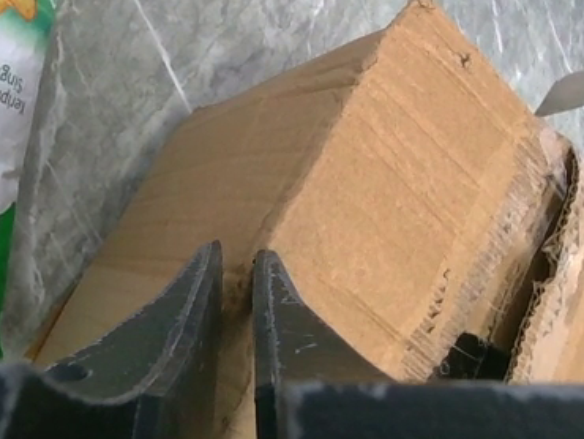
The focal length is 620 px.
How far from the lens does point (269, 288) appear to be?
114 mm

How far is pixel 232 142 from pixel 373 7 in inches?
9.07

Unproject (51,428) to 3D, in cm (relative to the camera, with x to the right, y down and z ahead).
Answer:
(-1.4, 1.2, 3.5)

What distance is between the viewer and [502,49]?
0.487m

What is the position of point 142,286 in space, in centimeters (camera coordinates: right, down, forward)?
(-4.9, 2.2, 20.1)

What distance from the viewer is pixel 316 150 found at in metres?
0.161

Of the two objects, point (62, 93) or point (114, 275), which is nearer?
point (114, 275)

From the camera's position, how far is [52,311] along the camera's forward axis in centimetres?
28.7

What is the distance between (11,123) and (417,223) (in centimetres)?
14.7

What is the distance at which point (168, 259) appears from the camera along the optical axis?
0.197 m

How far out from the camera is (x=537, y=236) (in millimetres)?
202

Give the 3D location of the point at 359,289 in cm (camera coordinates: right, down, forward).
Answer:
(1.7, 1.8, 16.4)

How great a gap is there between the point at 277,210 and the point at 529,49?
1.400ft

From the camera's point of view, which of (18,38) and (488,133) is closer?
(488,133)

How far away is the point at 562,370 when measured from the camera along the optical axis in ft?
0.669

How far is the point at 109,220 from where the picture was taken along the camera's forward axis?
0.994 ft

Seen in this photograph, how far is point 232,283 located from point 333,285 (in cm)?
5.0

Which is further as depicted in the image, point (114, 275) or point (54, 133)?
point (54, 133)

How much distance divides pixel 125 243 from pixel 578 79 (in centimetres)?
17.9

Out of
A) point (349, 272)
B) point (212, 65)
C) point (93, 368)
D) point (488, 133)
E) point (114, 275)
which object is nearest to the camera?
point (93, 368)

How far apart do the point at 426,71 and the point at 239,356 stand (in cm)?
12.2

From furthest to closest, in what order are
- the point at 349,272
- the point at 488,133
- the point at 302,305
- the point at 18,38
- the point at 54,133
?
the point at 54,133 > the point at 18,38 > the point at 488,133 > the point at 349,272 > the point at 302,305

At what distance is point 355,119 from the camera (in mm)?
166
